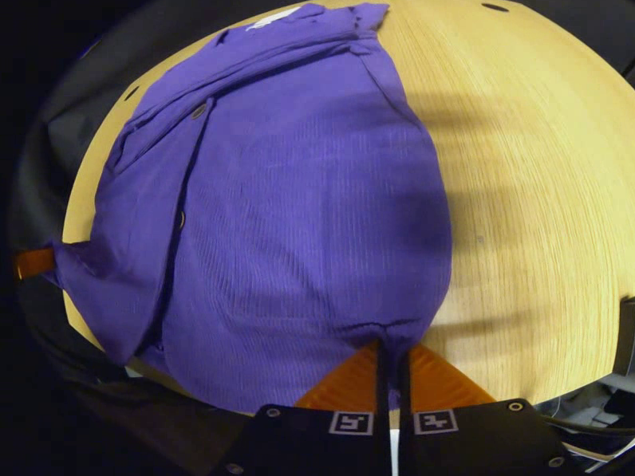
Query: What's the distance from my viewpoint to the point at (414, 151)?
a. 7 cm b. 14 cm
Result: b.
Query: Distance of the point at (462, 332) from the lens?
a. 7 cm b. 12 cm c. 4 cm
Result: b.
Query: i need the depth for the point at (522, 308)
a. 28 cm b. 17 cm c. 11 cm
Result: c.
